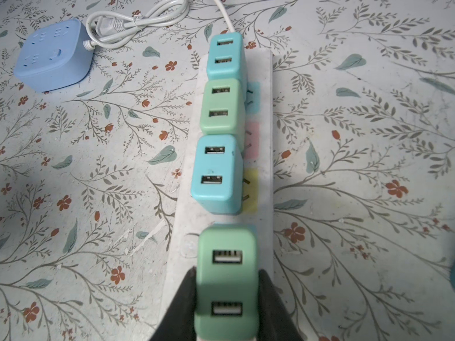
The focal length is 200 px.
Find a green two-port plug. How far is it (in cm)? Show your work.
Pixel: (227, 316)
Endpoints: (196, 283), (258, 284)
Span in the image = sqrt((258 - 196)^2 + (284 - 283)^2) = 62 px
True span ≈ 2.4 cm
Distance = focal length * true span / span in the image = 200 * 2.4 / 62 = 7.7 cm
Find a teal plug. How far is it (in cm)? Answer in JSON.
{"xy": [227, 57], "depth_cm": 14.3}
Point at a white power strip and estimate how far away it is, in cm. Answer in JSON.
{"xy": [192, 218], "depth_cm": 15.3}
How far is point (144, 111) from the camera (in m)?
0.243
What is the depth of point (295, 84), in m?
0.215
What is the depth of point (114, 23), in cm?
29.4
